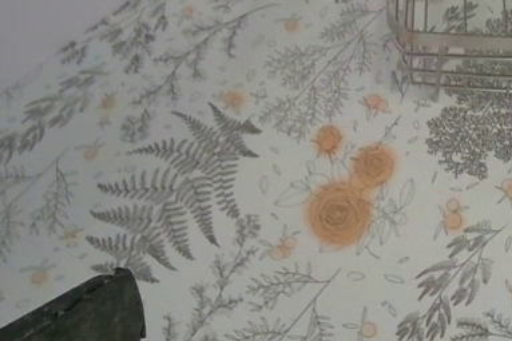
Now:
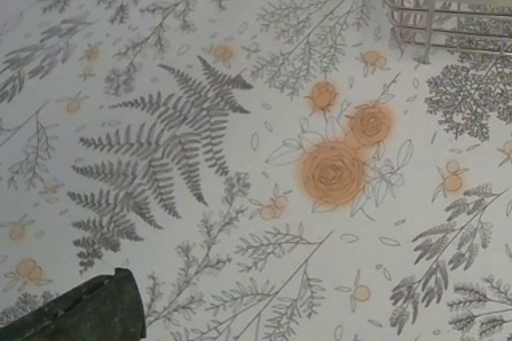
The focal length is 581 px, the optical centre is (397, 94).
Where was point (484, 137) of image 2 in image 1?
[483, 175]
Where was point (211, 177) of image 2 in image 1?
[223, 219]
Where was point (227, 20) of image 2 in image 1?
[236, 68]
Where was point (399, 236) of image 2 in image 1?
[403, 273]
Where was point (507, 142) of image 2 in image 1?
[504, 180]
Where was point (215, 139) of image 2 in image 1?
[226, 183]
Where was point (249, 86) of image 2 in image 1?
[257, 131]
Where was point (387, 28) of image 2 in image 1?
[388, 73]
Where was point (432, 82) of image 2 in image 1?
[432, 123]
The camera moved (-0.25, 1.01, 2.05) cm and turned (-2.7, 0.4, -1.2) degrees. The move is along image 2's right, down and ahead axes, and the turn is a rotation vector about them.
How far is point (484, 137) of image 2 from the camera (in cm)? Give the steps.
In image 1: (483, 175)
Lens distortion: small
With the camera's turn undone = (483, 175) rotated by (2.7, -0.4, 1.2) degrees = (477, 149)
Shift in y = 149 - 137 = 12 px
Pixels from centre = 149 - 94 = 55 px
Depth = (focal length · move down - pixels from centre · move ahead) / shift = (581 · 1.01 - 55 · 2.05) / 12 = (586.81 - 112.75) / 12 = 474.06 / 12 = 39.5 cm
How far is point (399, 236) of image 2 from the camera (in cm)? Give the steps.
In image 1: (403, 273)
Lens distortion: small
With the camera's turn undone = (403, 273) rotated by (2.7, -0.4, 1.2) degrees = (395, 243)
Shift in y = 243 - 236 = 7 px, too small to triangulate
Depth by eye ≈ 36.0 cm
